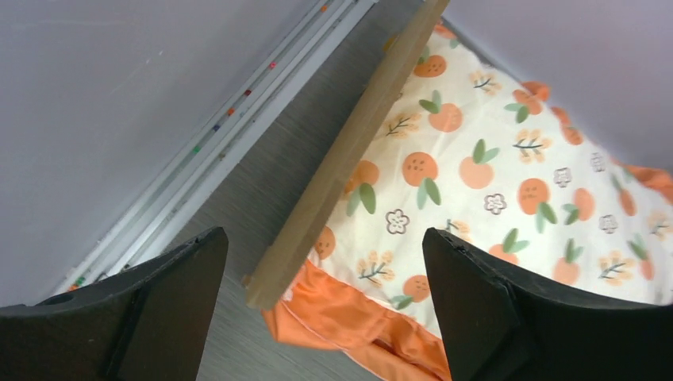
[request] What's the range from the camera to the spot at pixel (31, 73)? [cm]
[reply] 20.3
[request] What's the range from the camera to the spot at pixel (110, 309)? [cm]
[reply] 6.9
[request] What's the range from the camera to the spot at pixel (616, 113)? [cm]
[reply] 56.9
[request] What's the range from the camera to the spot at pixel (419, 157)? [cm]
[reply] 34.7
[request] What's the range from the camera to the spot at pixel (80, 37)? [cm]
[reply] 21.6
